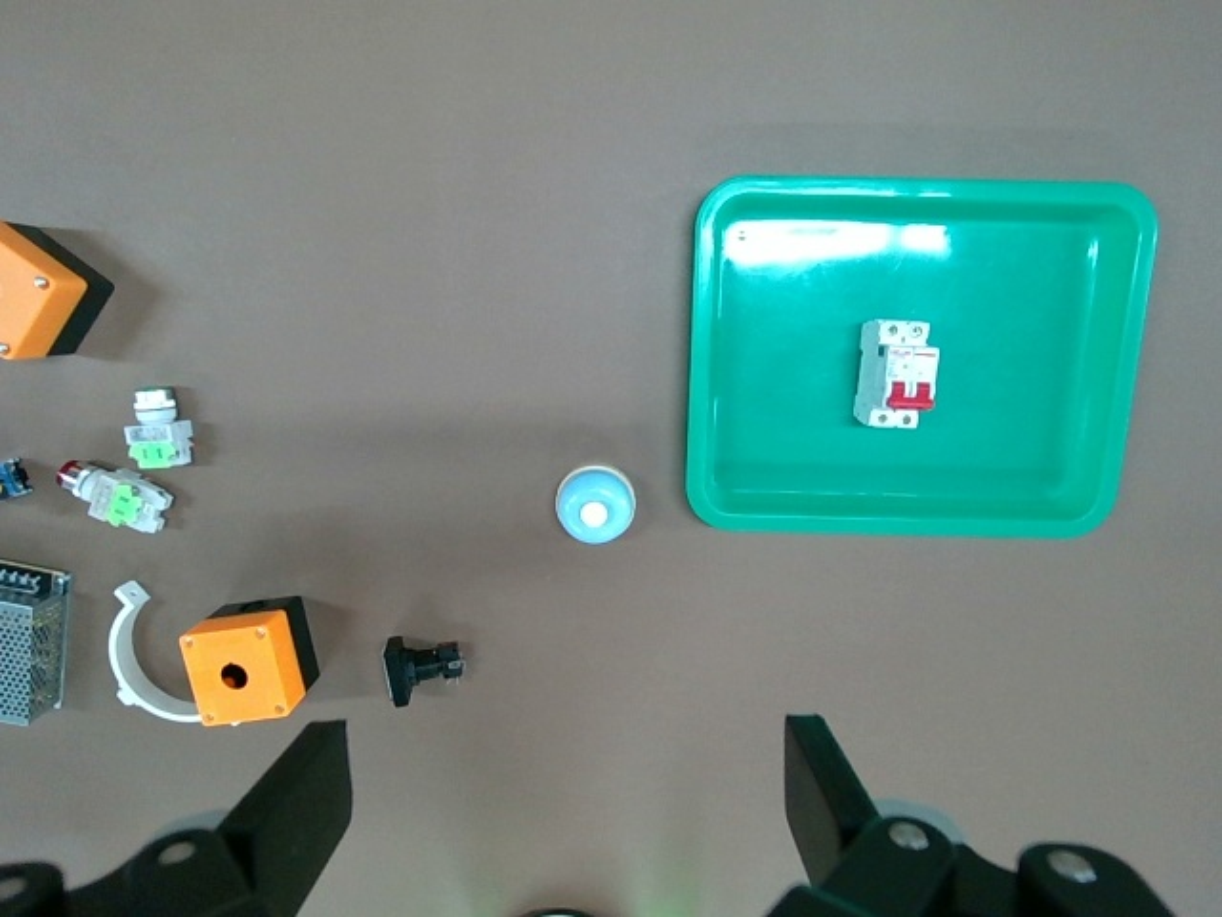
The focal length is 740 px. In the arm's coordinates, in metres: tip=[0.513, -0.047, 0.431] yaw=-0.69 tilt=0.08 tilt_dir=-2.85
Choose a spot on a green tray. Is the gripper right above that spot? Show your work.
Green tray: at (764, 509)
Where the gripper would land: (620, 437)
Offset right in the image ≈ 0.113 m
Offset up in the image ≈ -0.055 m
Image right, in the arm's axes = (cos(yaw), sin(yaw)) = (cos(-0.69), sin(-0.69)) = (0.771, -0.637)
Image up, in the arm's axes = (-sin(yaw), cos(yaw)) = (0.637, 0.771)
Move = offset right · image right + offset up · image up = 0.113 · (0.771, -0.637) + (-0.055) · (0.637, 0.771) = (0.052, -0.114) m
Target = tip + move = (0.513, -0.047) + (0.052, -0.114) = (0.565, -0.161) m
Length of the move = √(0.052² + (-0.114)²) = 0.125 m
Lined up (within 0.02 m)? 0.125 ≥ 0.02, so no
